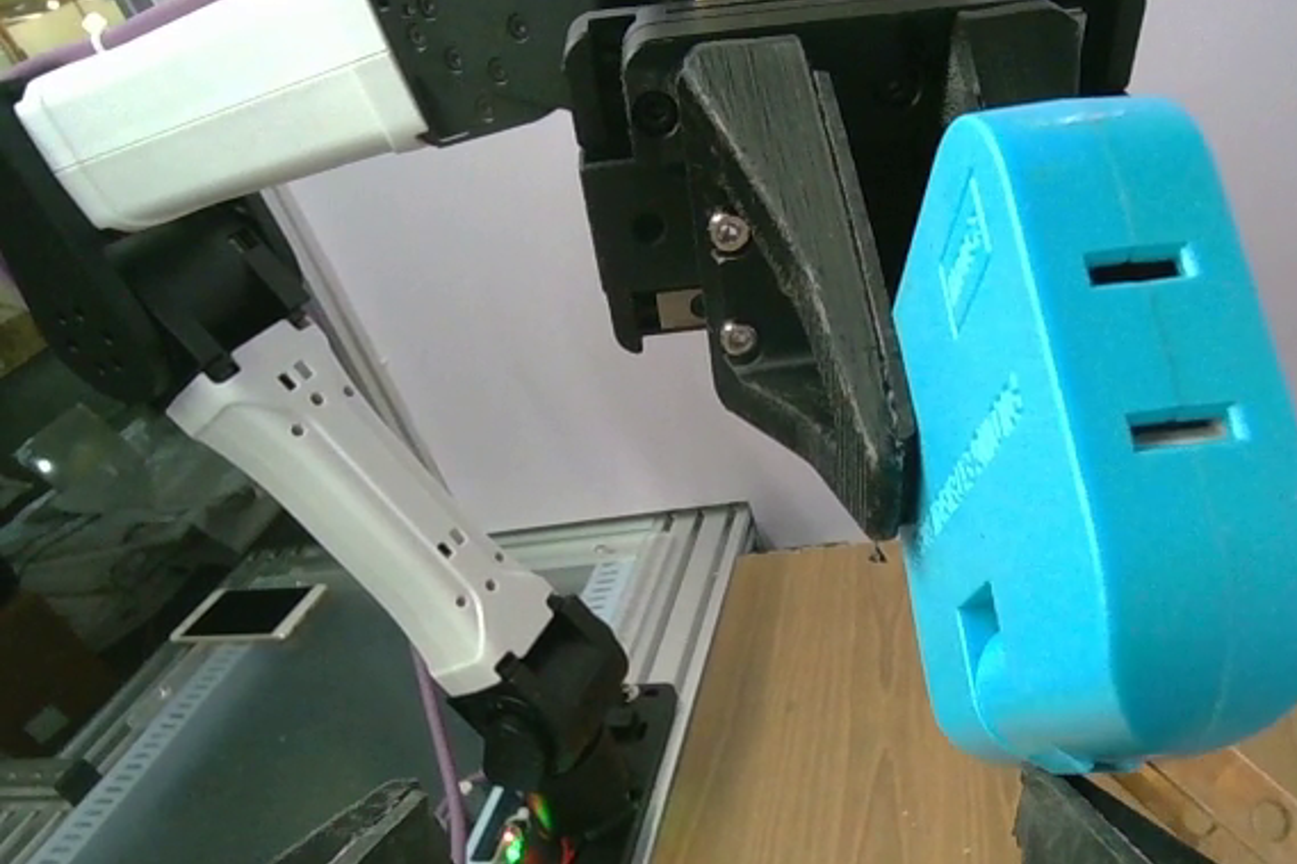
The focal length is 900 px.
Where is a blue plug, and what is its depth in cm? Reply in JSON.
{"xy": [1122, 552], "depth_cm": 6.0}
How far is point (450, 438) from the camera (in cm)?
81.3
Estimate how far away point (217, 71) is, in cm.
28.5
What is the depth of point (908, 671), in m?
0.585
